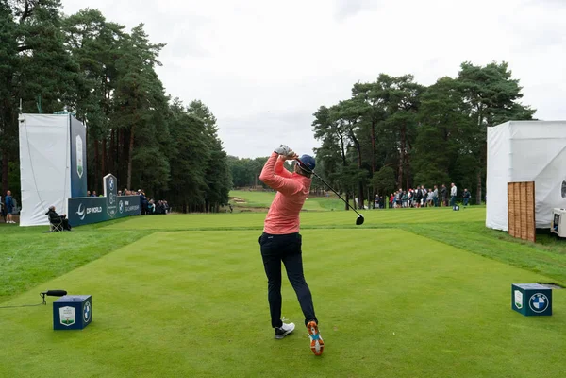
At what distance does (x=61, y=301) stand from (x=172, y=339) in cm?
161

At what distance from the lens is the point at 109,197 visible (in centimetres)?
2720

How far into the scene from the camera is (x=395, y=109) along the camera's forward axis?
2409 inches

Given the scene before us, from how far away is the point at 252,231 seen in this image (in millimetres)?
16844

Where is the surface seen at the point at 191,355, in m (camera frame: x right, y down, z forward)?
(-1.00, 1.81, 4.61)

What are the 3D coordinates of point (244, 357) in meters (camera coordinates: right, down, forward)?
(-0.41, 1.82, 4.56)

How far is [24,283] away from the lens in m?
8.34

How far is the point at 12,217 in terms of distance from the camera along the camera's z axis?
32.0 m

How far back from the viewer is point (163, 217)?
29.5 meters

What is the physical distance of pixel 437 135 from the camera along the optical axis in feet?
172

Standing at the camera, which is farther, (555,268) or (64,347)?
(555,268)

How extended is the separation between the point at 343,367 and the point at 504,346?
6.37ft

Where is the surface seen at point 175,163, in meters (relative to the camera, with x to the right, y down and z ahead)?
(-15.49, -3.62, 61.22)

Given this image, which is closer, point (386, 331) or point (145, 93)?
point (386, 331)

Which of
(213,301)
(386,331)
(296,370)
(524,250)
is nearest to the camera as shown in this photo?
(296,370)

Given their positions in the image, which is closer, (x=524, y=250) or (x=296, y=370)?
(x=296, y=370)

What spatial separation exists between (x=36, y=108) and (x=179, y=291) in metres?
33.6

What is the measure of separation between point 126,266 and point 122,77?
40.6 m

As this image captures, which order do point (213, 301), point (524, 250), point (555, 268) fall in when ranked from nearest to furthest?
point (213, 301), point (555, 268), point (524, 250)

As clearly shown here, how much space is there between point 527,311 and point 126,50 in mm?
48943

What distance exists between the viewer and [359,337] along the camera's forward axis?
16.7 feet

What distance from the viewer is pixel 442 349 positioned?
4.71 m

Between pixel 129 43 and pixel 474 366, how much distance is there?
1973 inches
